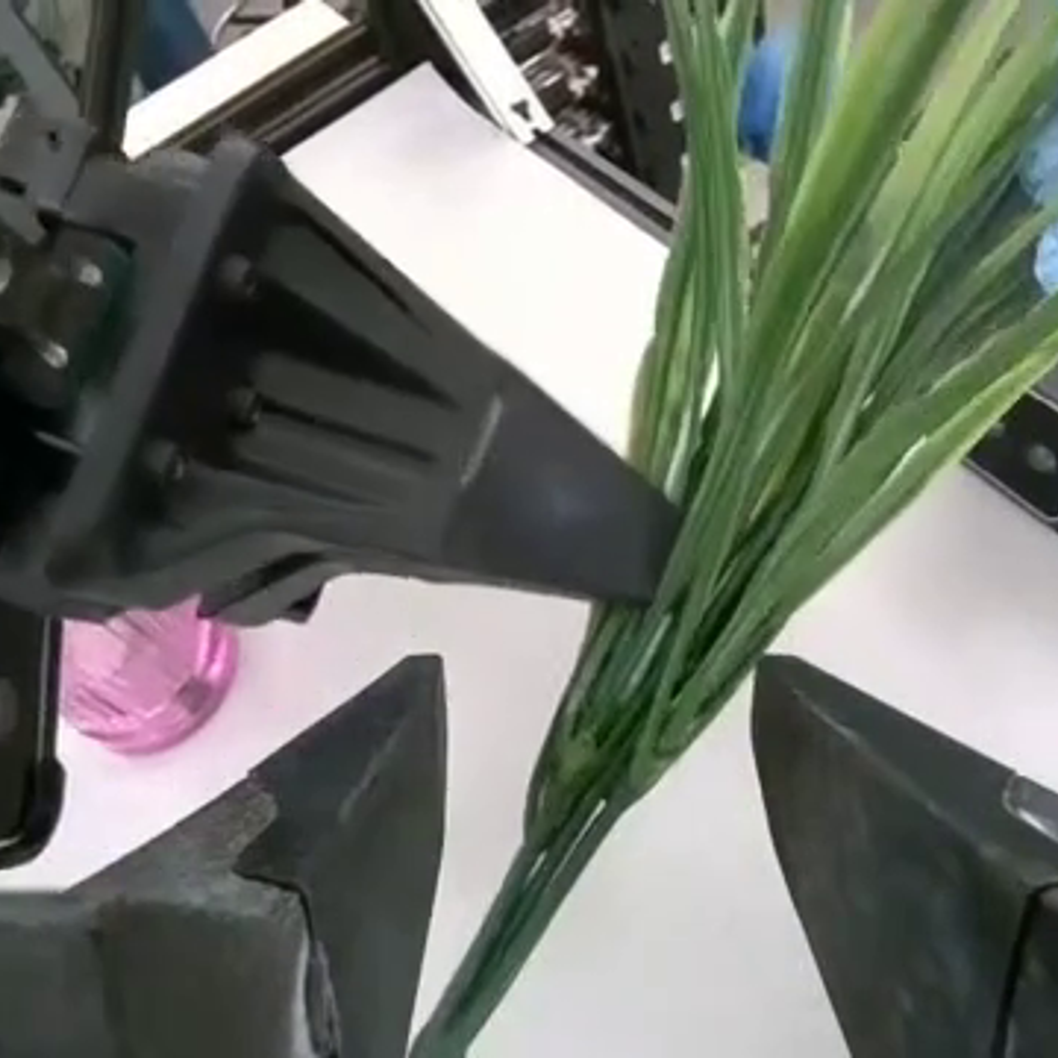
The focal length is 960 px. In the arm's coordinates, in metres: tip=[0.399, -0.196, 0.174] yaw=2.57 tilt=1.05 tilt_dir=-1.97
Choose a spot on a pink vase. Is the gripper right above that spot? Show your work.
Pink vase: pixel (145, 680)
Spot straight below the gripper: (755, 1029)
Gap right in the image ≈ -0.185 m
Gap up in the image ≈ 0.113 m
Image right, in the arm's axes = (cos(yaw), sin(yaw)) = (cos(2.57), sin(2.57)) = (-0.841, 0.541)
Image up, in the arm's axes = (-sin(yaw), cos(yaw)) = (-0.541, -0.841)
Move = gap right × image right + gap up × image up = -0.185 × (-0.841, 0.541) + 0.113 × (-0.541, -0.841) = (0.094, -0.195) m
Goal = tip + move = (0.399, -0.196) + (0.094, -0.195) = (0.493, -0.391) m
Length of the move = √(0.094² + (-0.195)²) = 0.216 m
Lined up (within 0.02 m)? 0.216 ≥ 0.02, so no
